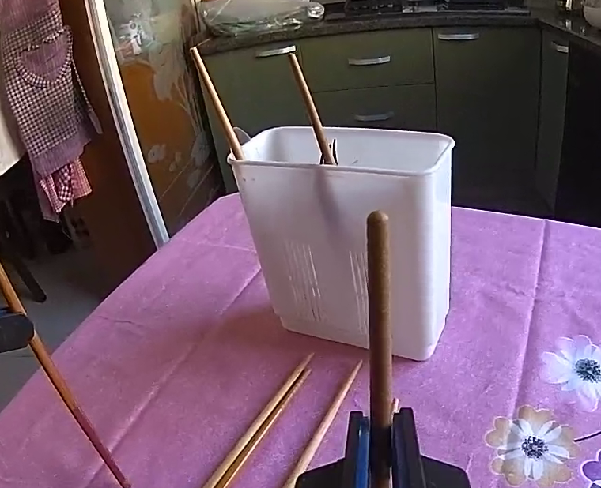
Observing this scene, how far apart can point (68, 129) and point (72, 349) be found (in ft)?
3.458

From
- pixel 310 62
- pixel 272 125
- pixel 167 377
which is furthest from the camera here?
pixel 272 125

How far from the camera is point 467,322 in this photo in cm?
37.3

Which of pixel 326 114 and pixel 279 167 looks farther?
pixel 326 114

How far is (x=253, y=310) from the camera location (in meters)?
0.438

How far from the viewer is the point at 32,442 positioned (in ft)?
1.135

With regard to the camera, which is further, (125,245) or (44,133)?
(125,245)

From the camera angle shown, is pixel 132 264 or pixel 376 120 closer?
pixel 132 264

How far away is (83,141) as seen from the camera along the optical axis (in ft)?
4.475

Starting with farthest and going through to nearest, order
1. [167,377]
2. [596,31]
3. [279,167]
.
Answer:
[596,31] → [167,377] → [279,167]

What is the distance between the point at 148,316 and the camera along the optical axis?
1.517ft

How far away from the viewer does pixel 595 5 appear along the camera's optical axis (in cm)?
114.9

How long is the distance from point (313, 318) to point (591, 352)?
0.221 metres

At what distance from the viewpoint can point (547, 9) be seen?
1682mm

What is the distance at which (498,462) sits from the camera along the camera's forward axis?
262mm

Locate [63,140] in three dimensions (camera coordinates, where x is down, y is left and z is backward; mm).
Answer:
(-317, 697, -1290)

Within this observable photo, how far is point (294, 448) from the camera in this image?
305mm

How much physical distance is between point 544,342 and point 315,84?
61.91 inches

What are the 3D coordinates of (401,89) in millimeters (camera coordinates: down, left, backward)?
(-581, -355, -1721)

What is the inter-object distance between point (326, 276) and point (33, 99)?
1239mm

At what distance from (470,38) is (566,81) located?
1.301 ft

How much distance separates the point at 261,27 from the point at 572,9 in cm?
123.3

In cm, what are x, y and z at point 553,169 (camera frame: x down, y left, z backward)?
(-30.0, -91.1, -160.2)
